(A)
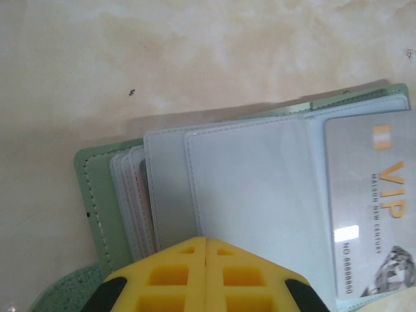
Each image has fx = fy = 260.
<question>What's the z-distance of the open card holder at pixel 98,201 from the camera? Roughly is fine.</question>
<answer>9 centimetres.</answer>
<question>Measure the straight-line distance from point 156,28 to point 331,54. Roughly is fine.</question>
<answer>8 centimetres.</answer>
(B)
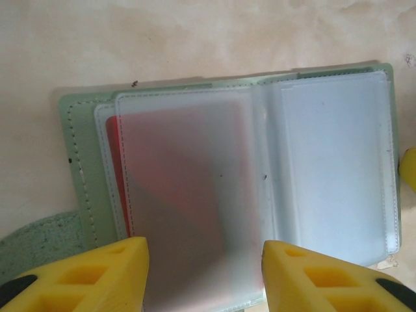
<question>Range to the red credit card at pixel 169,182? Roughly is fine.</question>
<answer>10 centimetres.</answer>
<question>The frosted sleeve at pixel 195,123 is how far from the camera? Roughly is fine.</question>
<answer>10 centimetres.</answer>
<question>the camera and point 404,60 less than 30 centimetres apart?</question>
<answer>Yes.</answer>
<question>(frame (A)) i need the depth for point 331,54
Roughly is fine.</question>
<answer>12 centimetres.</answer>
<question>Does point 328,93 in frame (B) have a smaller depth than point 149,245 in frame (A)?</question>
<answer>No.</answer>
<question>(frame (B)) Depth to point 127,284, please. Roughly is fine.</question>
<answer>7 centimetres.</answer>
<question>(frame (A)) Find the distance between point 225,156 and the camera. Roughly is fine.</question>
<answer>9 centimetres.</answer>
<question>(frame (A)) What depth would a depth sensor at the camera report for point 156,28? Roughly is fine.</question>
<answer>10 centimetres.</answer>
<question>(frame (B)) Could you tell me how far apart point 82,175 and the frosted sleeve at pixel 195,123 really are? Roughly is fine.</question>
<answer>5 centimetres.</answer>
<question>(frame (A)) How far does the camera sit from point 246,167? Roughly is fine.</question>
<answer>10 centimetres.</answer>
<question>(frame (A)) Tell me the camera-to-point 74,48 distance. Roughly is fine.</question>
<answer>9 centimetres.</answer>
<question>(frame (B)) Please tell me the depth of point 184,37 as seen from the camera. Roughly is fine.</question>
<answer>10 centimetres.</answer>
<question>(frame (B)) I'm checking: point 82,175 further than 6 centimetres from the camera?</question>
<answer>Yes.</answer>
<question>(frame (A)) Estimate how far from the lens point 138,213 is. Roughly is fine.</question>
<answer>9 centimetres.</answer>
